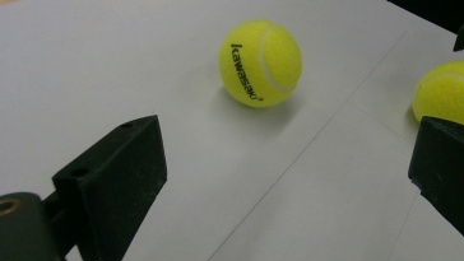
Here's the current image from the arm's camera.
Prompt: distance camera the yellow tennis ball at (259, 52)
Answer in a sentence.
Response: The depth is 19.0 centimetres.

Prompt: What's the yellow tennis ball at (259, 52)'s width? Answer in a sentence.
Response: My estimate is 6.1 centimetres.

